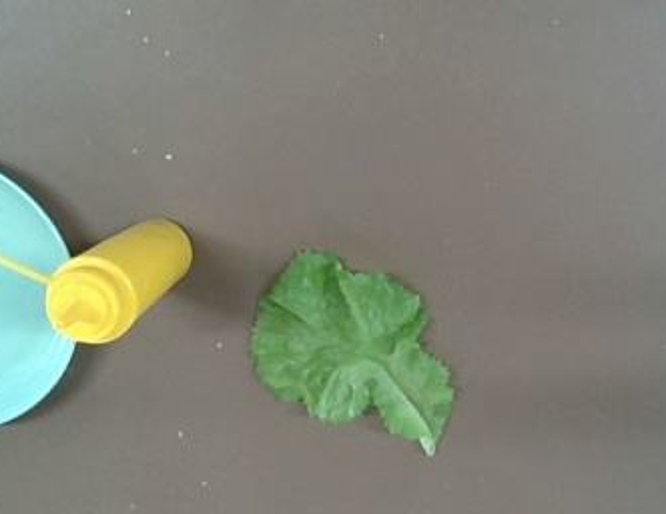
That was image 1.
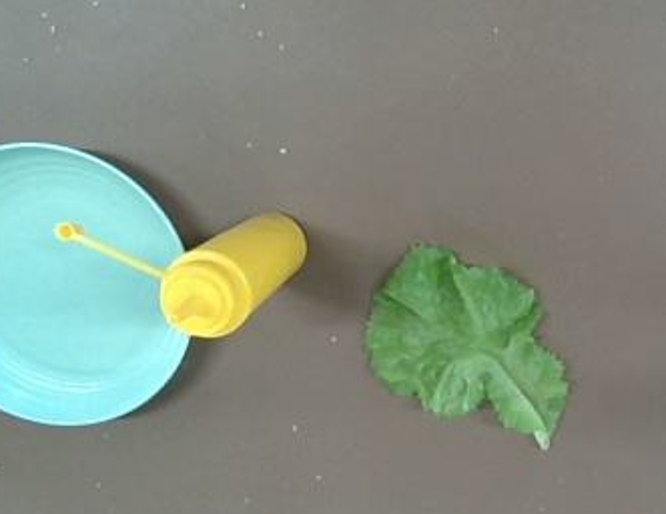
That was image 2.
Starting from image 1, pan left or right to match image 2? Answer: left
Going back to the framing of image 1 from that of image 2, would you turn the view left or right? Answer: right
